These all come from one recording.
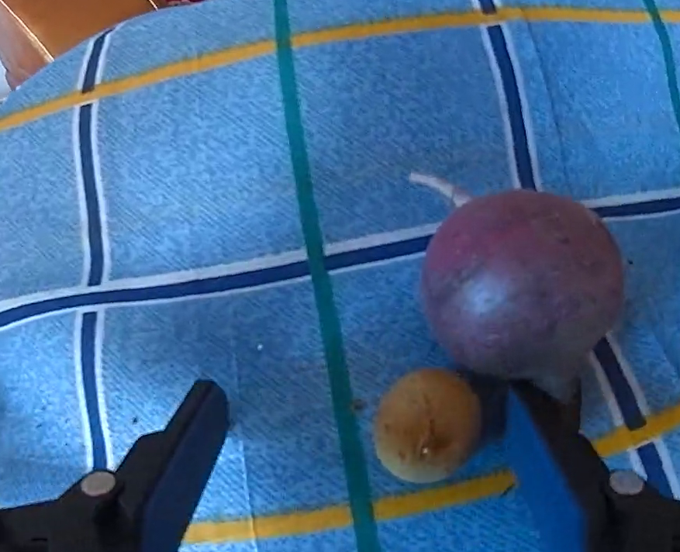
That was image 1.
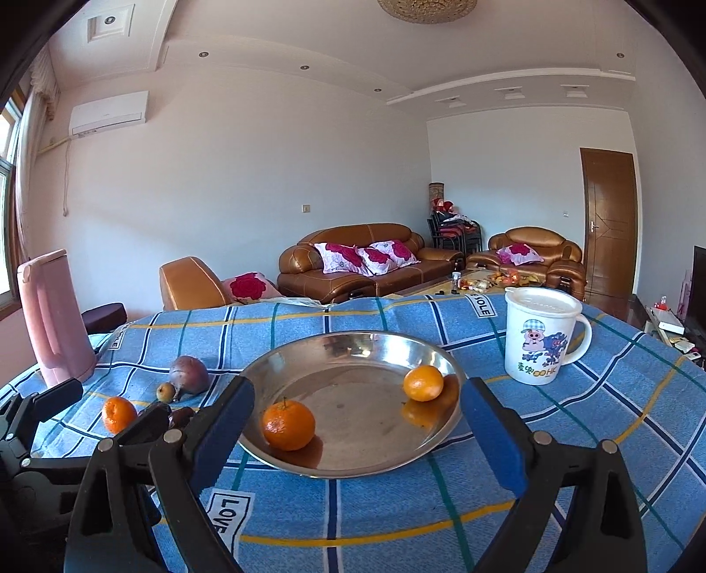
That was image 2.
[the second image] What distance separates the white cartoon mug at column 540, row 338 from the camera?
23.8 cm
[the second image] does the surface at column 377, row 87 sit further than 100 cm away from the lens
yes
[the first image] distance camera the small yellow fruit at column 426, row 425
10.1 cm
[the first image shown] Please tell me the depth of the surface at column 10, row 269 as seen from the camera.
15.1 cm
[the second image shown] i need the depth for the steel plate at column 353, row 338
35.8 cm
